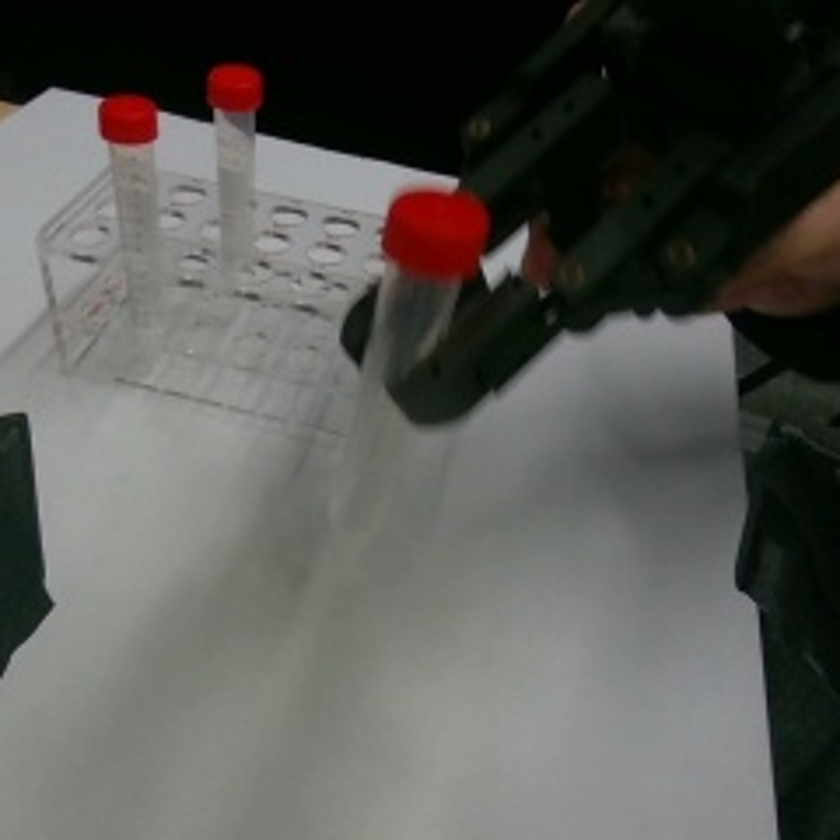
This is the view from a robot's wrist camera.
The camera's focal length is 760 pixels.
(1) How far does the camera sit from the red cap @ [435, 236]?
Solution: The depth is 15.2 centimetres.
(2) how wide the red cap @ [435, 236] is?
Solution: About 2.1 centimetres, judging by the image.
